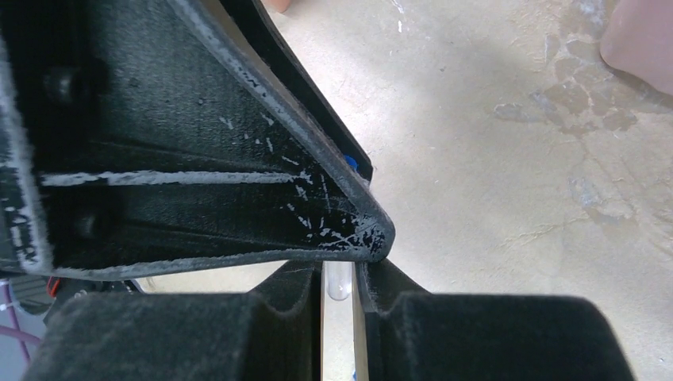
### Could you estimate how far the surface at 466,277 is from the camera? No need to be exact.
Roughly 27 cm.

### camera to the surface at 224,305 distance pls
No need to be exact.
Roughly 3 cm.

### Determine whether the surface at 552,125 is located at a distance greater than 50 cm from the camera.
No.

### Checking: how far is the surface at 213,251 from my camera right now? No need to be exact.
Roughly 8 cm.

### Which is the more distant of the surface at 3,194 and the surface at 495,142?
The surface at 495,142.

### Guess how far the surface at 39,117 is from the lens. No need to be exact.
Roughly 6 cm.

### In three-dimensional space, how far apart are the surface at 224,305 and the surface at 39,117? No need to be exact.
Roughly 6 cm.

### Q: distance between the surface at 495,142 and the surface at 3,194? No need to be exact.
Roughly 28 cm.

